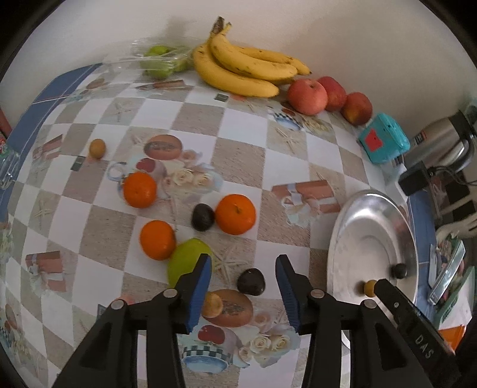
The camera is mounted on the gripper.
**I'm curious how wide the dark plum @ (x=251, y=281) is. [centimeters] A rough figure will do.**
3 cm

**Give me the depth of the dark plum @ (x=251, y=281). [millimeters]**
160 mm

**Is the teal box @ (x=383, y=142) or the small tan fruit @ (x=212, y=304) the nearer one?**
The small tan fruit

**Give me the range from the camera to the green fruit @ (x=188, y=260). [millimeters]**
141 mm

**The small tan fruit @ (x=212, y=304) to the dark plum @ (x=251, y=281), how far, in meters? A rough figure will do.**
0.04 m

